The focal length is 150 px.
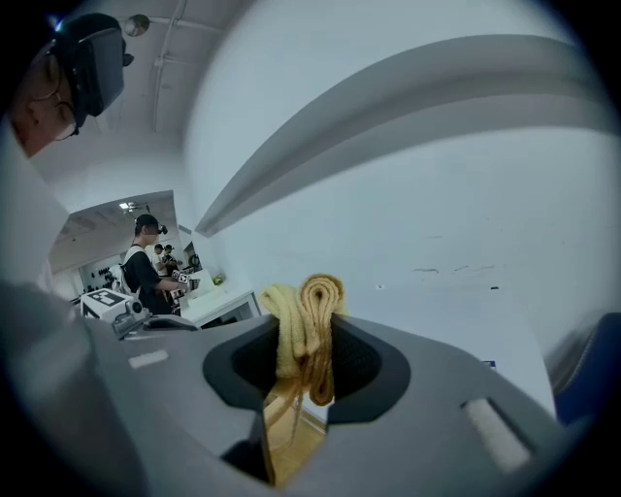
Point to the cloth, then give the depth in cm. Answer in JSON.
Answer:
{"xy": [309, 314], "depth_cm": 8.6}

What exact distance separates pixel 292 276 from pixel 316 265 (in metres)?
0.20

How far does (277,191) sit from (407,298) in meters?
0.70

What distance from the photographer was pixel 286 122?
36.7cm

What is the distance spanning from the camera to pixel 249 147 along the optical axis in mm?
497

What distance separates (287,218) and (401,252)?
1.638 ft

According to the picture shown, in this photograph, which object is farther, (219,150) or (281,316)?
(219,150)

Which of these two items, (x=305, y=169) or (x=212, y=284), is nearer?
(x=305, y=169)

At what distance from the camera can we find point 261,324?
0.264 feet

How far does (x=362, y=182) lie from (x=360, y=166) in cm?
5.3

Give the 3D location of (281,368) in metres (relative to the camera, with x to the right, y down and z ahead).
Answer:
(-0.018, 0.079, 0.076)

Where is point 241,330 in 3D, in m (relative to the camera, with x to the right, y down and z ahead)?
(-0.038, 0.047, 0.070)

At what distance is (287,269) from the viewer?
78.6 cm

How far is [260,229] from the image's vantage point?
873mm

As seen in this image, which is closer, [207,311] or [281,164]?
[281,164]

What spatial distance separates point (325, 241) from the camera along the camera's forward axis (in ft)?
1.89

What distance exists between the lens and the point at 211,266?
190.2cm

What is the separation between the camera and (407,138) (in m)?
0.30
